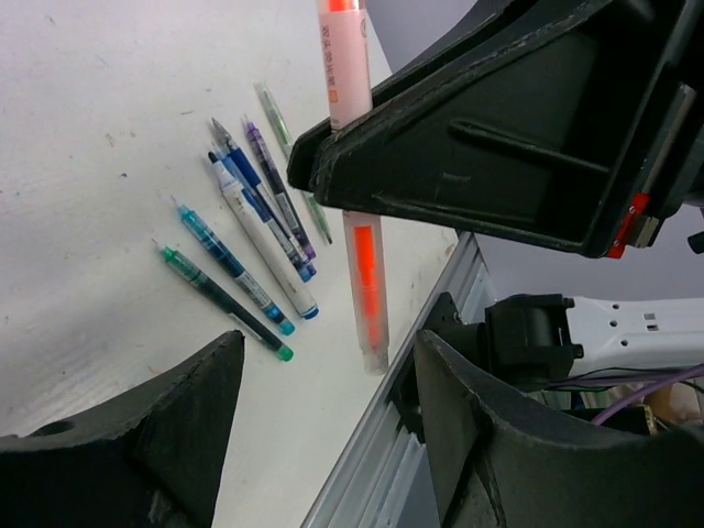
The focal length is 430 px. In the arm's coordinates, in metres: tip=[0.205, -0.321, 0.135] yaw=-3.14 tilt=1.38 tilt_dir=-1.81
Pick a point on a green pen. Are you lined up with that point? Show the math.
Green pen: pixel (267, 101)
Going straight down, the gripper lands at: (140, 377)
Gap right in the image: about 0.056 m
Gap up in the image: about 0.232 m
Image right, in the arm's axes = (cos(yaw), sin(yaw)) = (cos(-3.14), sin(-3.14)) = (-1.000, -0.002)
Image up, in the arm's axes = (-sin(yaw), cos(yaw)) = (0.002, -1.000)
Move = gap right * image right + gap up * image up = 0.056 * (-1.000, -0.002) + 0.232 * (0.002, -1.000) = (-0.056, -0.232) m
Goal = tip + move = (0.205, -0.321) + (-0.056, -0.232) = (0.149, -0.553) m
Length of the move = sqrt((-0.056)^2 + (-0.232)^2) = 0.239 m
Lined up (within 0.02 m)? 0.239 >= 0.02, so no
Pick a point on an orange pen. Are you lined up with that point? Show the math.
Orange pen: pixel (343, 17)
Going straight down, the gripper lands at: (140, 377)
Gap right in the image: about -0.066 m (measured in the arm's xy plane; from this camera angle, the point appears right of the landing spot)
Gap up in the image: about 0.045 m
Image right, in the arm's axes = (cos(yaw), sin(yaw)) = (cos(-3.14), sin(-3.14)) = (-1.000, -0.002)
Image up, in the arm's axes = (-sin(yaw), cos(yaw)) = (0.002, -1.000)
Move = gap right * image right + gap up * image up = -0.066 * (-1.000, -0.002) + 0.045 * (0.002, -1.000) = (0.066, -0.045) m
Goal = tip + move = (0.205, -0.321) + (0.066, -0.045) = (0.271, -0.366) m
Length of the move = sqrt(0.066^2 + (-0.045)^2) = 0.080 m
Lined up (within 0.02 m)? 0.080 >= 0.02, so no
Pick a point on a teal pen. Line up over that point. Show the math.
Teal pen: pixel (191, 220)
Going straight down, the gripper lands at: (140, 377)
Gap right in the image: about 0.009 m
Gap up in the image: about 0.096 m
Image right, in the arm's axes = (cos(yaw), sin(yaw)) = (cos(-3.14), sin(-3.14)) = (-1.000, -0.002)
Image up, in the arm's axes = (-sin(yaw), cos(yaw)) = (0.002, -1.000)
Move = gap right * image right + gap up * image up = 0.009 * (-1.000, -0.002) + 0.096 * (0.002, -1.000) = (-0.009, -0.096) m
Goal = tip + move = (0.205, -0.321) + (-0.009, -0.096) = (0.196, -0.417) m
Length of the move = sqrt((-0.009)^2 + (-0.096)^2) = 0.096 m
Already lined up (within 0.02 m)? 0.096 >= 0.02, so no
